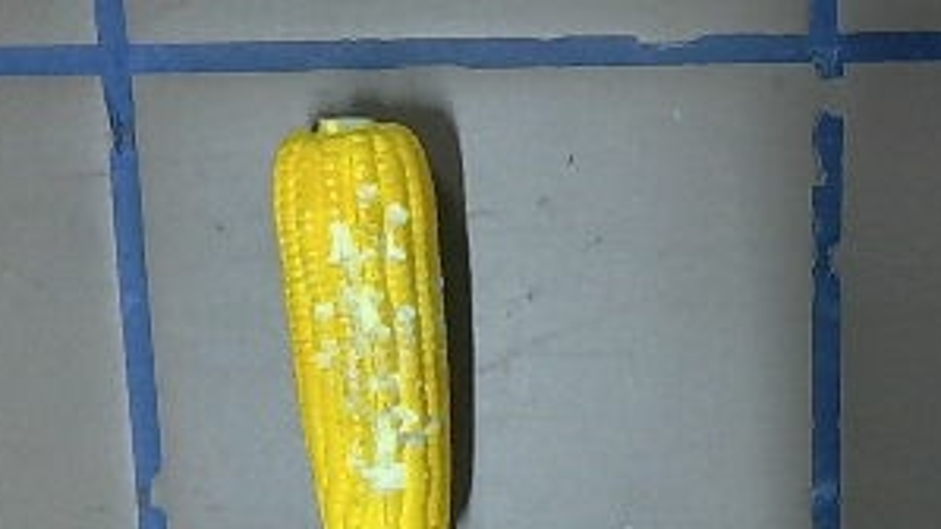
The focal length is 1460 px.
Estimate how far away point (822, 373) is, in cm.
50.2
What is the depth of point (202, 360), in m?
0.51
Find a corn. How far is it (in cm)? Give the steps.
Location: (354, 187)
Endpoints: (297, 395), (446, 377)
Size in pixels = √((446 - 297)² + (395 - 377)²) = 150 px
Actual size ≈ 4.7 cm
Depth = focal length · actual size / size in pixels = 1460 · 4.7 / 150 = 45.7 cm
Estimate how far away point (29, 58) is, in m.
0.49
